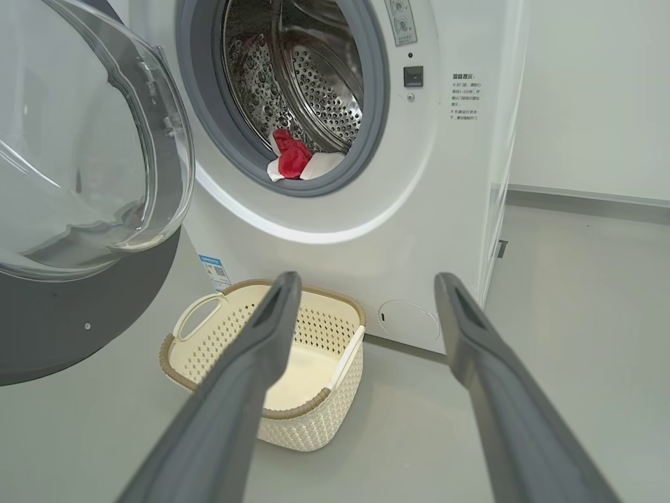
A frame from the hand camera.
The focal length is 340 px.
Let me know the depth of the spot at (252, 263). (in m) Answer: 0.677
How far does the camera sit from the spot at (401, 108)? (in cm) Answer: 41.5
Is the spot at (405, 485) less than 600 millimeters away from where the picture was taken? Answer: yes
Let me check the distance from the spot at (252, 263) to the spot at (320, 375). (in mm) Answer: 248
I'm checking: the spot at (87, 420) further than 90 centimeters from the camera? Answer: no
